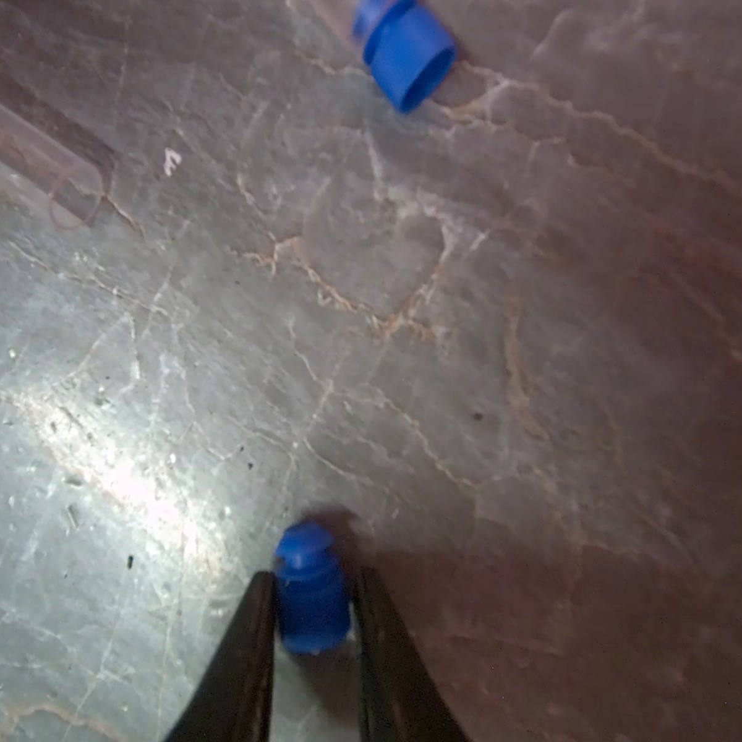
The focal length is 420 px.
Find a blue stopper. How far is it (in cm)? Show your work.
Position in the image: (310, 593)
Edge pixels: (276, 590), (345, 585)
Span in pixels = √((345 − 276)² + (590 − 585)²) = 69 px
Actual span ≈ 1.5 cm
Distance = focal length × actual span ÷ span in pixels = 420 × 1.5 ÷ 69 = 9.1 cm
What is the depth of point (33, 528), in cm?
10.5
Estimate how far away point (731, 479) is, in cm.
9.2
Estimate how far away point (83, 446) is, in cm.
10.4
